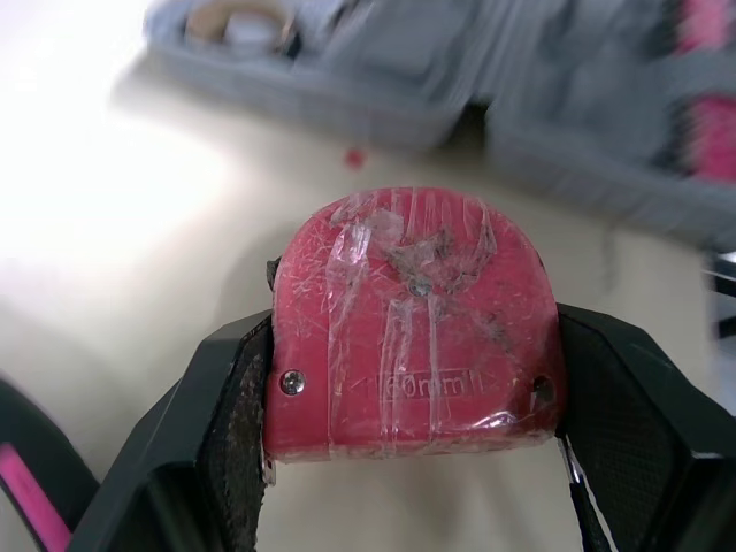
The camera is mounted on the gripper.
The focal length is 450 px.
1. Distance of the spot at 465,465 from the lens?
0.091 meters.
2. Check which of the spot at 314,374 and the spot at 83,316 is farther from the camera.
The spot at 83,316.
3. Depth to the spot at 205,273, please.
0.116 meters.
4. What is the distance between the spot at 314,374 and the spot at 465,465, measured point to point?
0.036 meters.
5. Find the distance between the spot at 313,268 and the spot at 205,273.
0.036 meters.
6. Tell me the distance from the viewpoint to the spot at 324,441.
0.082 meters.
